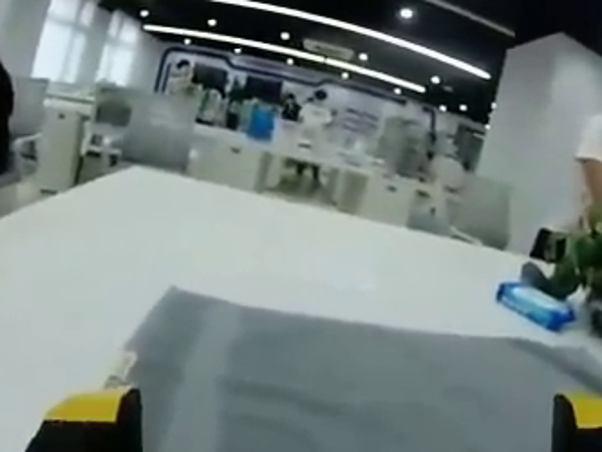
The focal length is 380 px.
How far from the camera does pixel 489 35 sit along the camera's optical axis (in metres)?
4.014

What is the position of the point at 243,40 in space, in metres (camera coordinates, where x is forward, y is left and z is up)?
(5.456, 0.958, 2.874)

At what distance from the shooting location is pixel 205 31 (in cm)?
546.9

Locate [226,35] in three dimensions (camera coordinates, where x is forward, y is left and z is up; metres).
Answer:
(5.458, 1.230, 2.990)

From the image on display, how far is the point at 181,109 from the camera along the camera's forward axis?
7.806ft

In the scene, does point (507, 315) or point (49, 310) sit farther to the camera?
point (507, 315)

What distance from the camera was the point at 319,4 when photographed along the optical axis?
457.1 centimetres

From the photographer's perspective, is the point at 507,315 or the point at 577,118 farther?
the point at 577,118

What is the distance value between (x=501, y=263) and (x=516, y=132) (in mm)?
2901

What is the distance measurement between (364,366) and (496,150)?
3.911 m

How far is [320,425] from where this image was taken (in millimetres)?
299

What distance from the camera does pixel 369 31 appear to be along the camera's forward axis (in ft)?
15.692

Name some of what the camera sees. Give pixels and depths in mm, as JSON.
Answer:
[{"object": "desk", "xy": [165, 243], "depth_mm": 618}, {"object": "grey towel", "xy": [364, 423], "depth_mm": 310}, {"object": "white table", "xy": [75, 288], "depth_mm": 404}]

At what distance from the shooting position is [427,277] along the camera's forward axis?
2.535 feet

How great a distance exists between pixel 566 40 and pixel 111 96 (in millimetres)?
3905

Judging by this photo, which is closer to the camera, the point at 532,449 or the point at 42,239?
the point at 532,449

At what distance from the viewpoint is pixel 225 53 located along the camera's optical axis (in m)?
5.520

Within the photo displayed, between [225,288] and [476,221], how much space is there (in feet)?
6.699
